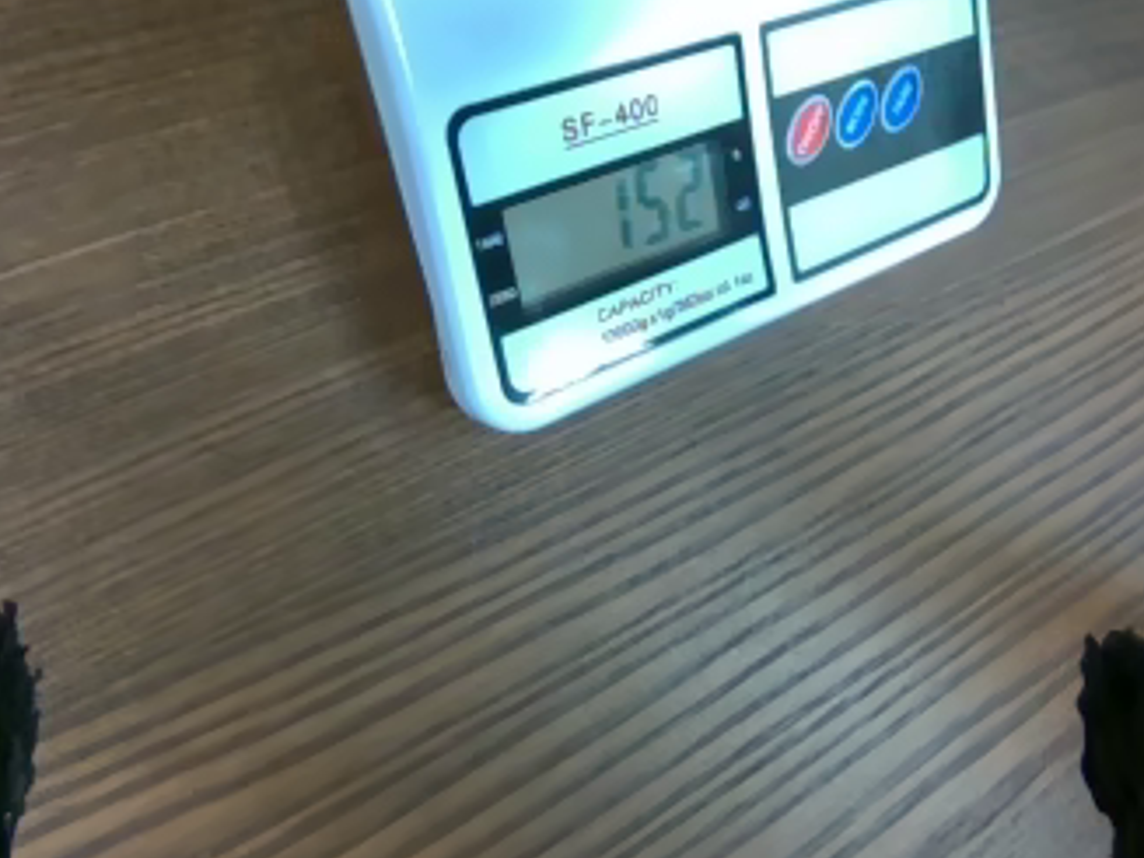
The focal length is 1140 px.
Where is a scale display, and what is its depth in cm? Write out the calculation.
Pixel: (620, 222)
Opposite edges: (597, 176), (633, 267)
Apparent span = sqrt((633 - 597)^2 + (267 - 176)^2) = 98 px
Physical span: about 1.9 cm
Distance from the camera = focal length * physical span / apparent span = 1140 * 1.9 / 98 = 22.1 cm
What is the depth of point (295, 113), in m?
0.200
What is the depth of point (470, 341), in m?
0.200
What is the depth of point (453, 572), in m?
0.220
